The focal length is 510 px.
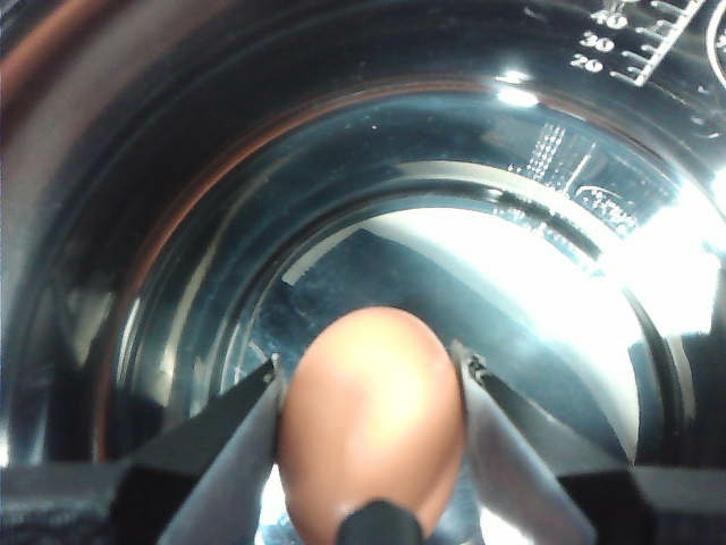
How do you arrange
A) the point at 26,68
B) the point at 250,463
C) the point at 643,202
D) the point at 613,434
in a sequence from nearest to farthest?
the point at 26,68 < the point at 250,463 < the point at 643,202 < the point at 613,434

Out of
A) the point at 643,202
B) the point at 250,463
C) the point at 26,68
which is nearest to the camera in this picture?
the point at 26,68

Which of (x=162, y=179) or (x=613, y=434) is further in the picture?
(x=613, y=434)

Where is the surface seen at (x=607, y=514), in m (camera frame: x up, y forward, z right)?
(-0.034, 0.072, 0.033)

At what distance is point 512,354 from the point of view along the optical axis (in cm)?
16.7

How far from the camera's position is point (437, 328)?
168mm

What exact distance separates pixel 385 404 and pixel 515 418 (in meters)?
0.025

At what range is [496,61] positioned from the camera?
0.122 metres

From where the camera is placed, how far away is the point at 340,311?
0.170 m

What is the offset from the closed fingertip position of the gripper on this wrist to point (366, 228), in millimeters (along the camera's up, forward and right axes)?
(40, 38, -2)

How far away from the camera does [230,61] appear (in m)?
0.108

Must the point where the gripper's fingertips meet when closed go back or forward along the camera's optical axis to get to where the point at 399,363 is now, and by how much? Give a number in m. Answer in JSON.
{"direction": "back", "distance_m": 0.025}

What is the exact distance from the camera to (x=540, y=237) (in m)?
0.167

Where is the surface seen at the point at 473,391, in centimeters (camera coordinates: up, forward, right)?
(-2.7, 11.5, 2.3)

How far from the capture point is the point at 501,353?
167 millimetres

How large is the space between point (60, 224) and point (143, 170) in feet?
0.067

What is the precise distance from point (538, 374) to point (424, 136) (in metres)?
0.083

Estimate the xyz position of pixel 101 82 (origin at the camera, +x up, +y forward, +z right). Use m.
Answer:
(0.035, 0.096, -0.051)

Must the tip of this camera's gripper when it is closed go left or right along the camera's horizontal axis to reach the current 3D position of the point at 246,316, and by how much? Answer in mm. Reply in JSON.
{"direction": "left", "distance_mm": 39}

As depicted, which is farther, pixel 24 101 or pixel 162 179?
pixel 162 179

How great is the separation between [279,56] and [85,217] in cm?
5.4

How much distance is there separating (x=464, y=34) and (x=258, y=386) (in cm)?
9.1

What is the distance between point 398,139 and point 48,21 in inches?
3.46

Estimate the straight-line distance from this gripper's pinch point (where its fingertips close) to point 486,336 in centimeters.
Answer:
5.1

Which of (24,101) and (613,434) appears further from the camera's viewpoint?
(613,434)

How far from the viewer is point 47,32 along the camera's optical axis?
0.273 ft

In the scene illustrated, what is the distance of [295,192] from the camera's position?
0.150 m
